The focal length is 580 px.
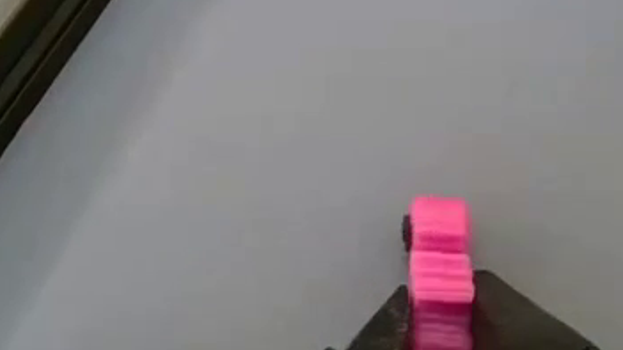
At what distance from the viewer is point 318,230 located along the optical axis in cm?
11.5

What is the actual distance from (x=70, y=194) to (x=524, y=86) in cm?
10.0

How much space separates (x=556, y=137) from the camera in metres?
0.114

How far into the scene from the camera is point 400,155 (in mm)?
118

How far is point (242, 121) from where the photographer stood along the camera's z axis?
0.420 ft

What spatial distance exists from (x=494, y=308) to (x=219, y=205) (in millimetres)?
61

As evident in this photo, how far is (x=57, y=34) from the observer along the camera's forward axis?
0.456 feet

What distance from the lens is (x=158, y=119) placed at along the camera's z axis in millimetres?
132

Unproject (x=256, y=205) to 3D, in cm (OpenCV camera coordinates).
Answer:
(-1.1, 0.6, 12.0)

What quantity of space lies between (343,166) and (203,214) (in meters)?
0.031

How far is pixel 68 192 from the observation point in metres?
0.128

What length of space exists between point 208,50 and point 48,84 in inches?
1.50

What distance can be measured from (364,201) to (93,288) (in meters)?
0.058

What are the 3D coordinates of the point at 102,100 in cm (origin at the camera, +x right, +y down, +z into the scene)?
(-4.7, -1.7, 13.6)

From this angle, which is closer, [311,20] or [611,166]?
[611,166]

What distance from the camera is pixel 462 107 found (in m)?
0.120

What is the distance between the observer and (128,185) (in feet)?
0.416

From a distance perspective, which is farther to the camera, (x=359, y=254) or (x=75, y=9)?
(x=75, y=9)

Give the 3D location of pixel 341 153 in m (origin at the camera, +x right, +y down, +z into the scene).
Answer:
(0.007, -0.004, 0.121)
